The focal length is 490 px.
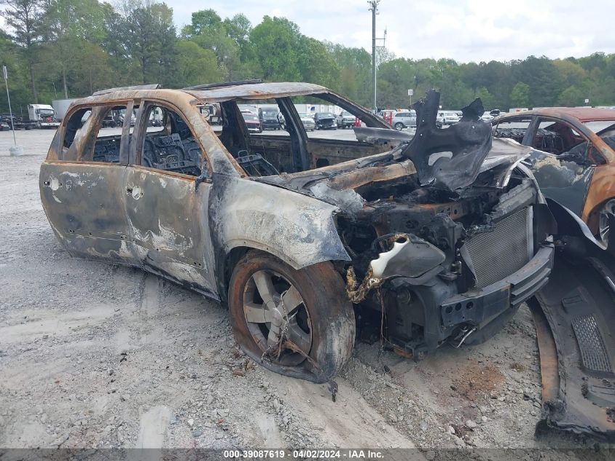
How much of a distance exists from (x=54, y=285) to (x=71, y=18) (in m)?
65.2

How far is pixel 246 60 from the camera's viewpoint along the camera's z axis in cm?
7081

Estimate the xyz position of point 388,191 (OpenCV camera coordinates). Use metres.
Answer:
(0.59, -0.29, 3.53)

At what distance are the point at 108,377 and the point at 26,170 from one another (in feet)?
36.3

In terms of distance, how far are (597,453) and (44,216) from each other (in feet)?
23.8

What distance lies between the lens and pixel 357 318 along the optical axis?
3.16 meters

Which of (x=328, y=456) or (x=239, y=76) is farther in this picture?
(x=239, y=76)

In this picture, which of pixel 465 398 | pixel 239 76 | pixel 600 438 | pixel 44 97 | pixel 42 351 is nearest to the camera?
pixel 600 438

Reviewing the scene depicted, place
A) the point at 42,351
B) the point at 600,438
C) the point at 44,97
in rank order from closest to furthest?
the point at 600,438 → the point at 42,351 → the point at 44,97

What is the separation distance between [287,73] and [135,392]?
6993cm

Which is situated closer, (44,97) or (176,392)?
(176,392)

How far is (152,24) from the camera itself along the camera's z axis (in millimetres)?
48426

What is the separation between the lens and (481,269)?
2999 millimetres

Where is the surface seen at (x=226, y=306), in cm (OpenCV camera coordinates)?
(-67, 63, 403)

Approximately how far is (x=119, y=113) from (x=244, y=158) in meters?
1.76

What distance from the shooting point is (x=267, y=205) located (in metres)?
2.88

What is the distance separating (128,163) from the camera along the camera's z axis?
397cm

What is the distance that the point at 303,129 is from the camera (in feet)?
17.0

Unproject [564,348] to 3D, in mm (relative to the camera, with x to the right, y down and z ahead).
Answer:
(1735, 797, 3286)

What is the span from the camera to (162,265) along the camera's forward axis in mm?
3855

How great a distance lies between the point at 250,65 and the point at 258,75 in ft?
6.03

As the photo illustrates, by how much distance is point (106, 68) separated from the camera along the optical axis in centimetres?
4714

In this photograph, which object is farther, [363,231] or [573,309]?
[573,309]
